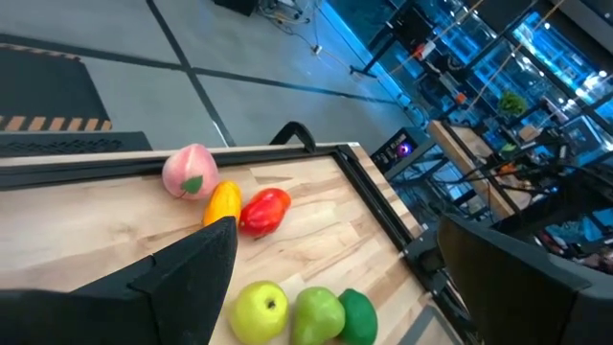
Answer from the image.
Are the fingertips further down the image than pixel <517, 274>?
No.
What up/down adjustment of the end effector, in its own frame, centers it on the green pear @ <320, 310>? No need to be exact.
Down 0.27 metres.
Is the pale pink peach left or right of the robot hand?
Left.
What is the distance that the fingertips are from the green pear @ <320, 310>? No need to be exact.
About 0.36 metres.
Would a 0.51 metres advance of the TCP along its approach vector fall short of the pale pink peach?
no
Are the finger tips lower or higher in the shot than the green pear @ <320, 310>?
Higher.
